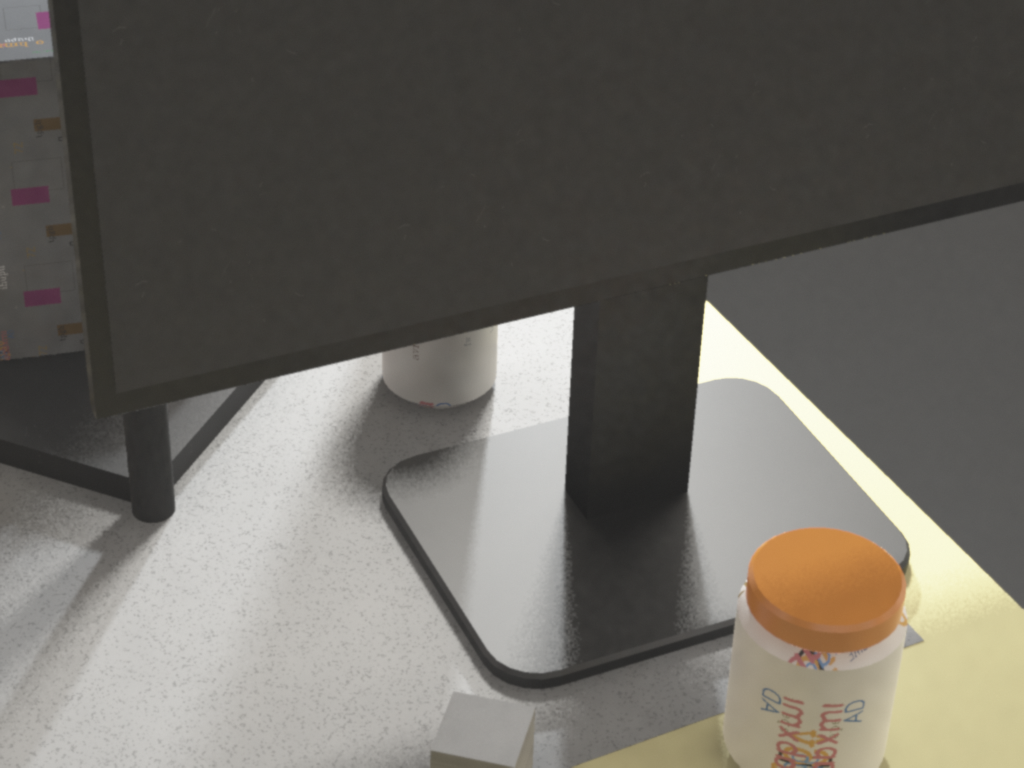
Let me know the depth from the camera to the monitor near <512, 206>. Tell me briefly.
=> Approximately 0.93 m.
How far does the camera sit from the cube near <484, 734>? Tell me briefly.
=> Depth: 0.92 m.
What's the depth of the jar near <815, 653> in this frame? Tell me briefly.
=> Depth: 0.89 m.
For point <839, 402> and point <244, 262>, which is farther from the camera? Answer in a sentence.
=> It's point <839, 402>.
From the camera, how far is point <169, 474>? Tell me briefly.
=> Around 1.07 m.
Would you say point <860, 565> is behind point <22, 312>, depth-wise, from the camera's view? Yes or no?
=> no
